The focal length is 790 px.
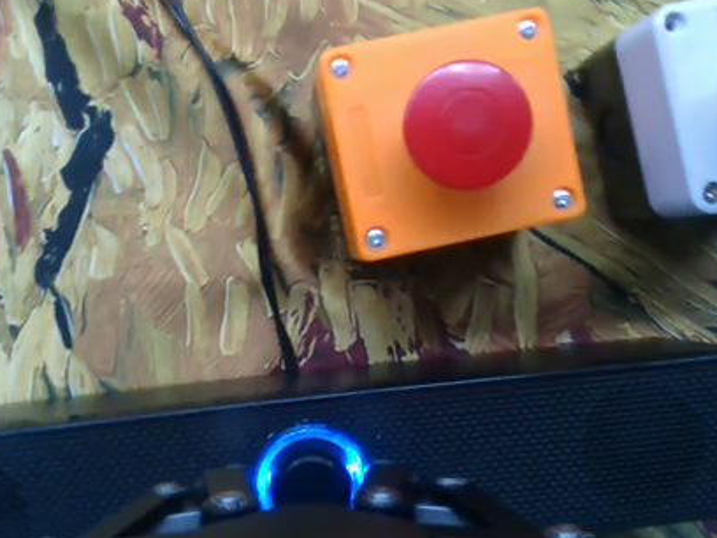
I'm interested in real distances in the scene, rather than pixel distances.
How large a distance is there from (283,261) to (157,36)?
10.1 cm

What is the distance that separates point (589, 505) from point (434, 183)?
123 mm

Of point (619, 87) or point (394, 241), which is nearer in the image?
point (394, 241)

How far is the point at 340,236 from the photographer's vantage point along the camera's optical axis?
0.314 metres

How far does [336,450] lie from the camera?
258 mm

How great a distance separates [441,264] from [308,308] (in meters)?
0.056

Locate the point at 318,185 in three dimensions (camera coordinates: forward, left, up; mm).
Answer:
(312, 16, 33)

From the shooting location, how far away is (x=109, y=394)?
300mm

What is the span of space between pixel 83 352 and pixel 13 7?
0.447 ft

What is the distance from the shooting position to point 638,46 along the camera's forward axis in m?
0.274

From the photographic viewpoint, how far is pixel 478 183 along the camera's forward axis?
242mm

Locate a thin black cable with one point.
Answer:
(248, 178)

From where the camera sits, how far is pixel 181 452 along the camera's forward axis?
25.7cm

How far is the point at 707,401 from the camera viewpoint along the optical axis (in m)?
0.276

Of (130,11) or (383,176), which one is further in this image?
(130,11)

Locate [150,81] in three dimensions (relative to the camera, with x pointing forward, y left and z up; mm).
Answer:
(306, 81, 73)

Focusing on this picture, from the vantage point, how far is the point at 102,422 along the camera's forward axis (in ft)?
0.835

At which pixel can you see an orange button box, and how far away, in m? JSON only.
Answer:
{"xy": [452, 130], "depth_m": 0.236}

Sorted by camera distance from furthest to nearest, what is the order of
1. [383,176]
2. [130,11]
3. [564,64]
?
1. [564,64]
2. [130,11]
3. [383,176]
